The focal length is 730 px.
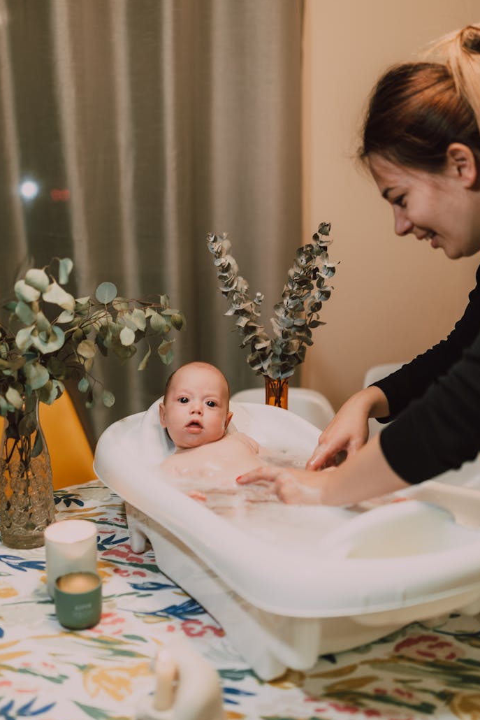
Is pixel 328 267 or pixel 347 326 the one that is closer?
pixel 328 267

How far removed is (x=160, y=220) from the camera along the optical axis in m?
1.82

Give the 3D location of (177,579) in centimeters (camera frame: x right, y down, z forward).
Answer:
(-9, 33, 109)

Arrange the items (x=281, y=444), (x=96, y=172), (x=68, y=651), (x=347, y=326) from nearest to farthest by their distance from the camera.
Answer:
(x=68, y=651) < (x=281, y=444) < (x=96, y=172) < (x=347, y=326)

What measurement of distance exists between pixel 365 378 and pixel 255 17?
0.97m

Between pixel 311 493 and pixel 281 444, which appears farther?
pixel 281 444

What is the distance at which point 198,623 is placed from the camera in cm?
101

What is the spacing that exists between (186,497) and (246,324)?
0.62 metres

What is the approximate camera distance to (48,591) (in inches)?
43.0

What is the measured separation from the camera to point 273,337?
200 centimetres

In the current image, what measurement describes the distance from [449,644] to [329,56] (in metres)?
1.64

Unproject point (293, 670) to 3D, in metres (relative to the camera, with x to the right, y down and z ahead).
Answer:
(0.07, 0.38, 0.89)

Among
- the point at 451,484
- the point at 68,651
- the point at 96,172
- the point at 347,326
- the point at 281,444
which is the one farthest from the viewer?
the point at 347,326

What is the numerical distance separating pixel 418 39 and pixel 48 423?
1.52 m

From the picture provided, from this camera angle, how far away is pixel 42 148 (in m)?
1.67

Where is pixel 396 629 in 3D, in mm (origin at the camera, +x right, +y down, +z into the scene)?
(194, 334, 906)

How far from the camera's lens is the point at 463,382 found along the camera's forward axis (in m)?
0.86

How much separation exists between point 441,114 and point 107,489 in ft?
3.17

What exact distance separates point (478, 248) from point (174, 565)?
0.64 m

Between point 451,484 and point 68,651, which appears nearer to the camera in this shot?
point 68,651

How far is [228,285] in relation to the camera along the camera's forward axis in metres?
1.53

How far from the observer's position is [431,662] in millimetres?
921

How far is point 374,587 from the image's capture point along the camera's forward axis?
781 mm
